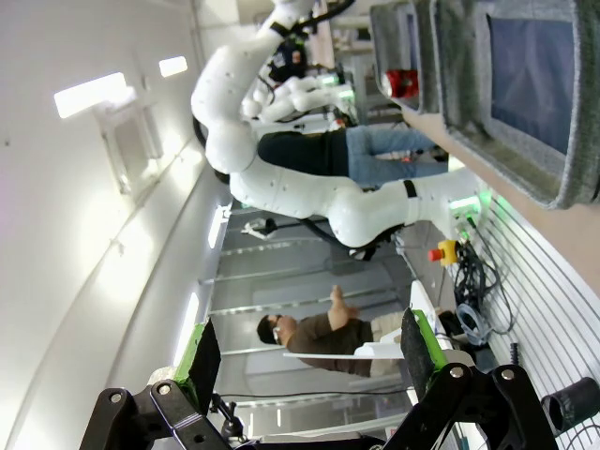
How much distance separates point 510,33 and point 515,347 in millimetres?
656

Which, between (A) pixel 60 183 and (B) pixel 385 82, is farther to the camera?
(A) pixel 60 183

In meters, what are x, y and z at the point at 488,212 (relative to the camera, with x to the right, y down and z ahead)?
(0.472, -0.054, 0.753)

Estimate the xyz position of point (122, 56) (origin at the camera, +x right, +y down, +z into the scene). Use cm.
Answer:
(-163.0, -166.6, 263.7)

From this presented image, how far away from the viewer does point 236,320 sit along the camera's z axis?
372.6 cm

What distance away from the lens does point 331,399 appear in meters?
3.040

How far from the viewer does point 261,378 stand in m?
3.277

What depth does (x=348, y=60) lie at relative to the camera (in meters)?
2.149

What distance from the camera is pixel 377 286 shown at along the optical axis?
156.87 inches

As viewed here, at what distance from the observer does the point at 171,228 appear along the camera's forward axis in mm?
3335

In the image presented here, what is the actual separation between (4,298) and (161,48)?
11.335 ft

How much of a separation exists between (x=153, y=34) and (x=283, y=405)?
4.290m

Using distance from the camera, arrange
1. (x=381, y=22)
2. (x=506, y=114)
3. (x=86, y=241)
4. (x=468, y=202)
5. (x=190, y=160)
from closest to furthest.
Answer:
(x=506, y=114) < (x=381, y=22) < (x=468, y=202) < (x=86, y=241) < (x=190, y=160)

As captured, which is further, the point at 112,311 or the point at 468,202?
the point at 112,311

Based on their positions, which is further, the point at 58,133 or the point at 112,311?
the point at 112,311

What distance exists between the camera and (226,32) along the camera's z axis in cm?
505.2

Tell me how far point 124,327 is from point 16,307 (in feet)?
3.326

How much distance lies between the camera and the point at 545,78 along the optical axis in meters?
0.300

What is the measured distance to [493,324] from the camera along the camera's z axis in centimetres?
78.0

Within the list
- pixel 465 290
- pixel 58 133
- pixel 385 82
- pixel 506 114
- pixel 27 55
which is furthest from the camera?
pixel 58 133

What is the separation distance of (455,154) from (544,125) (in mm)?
292

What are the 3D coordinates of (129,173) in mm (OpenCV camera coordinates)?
(-1428, -519, 2695)

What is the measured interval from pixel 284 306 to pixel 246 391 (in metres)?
1.078
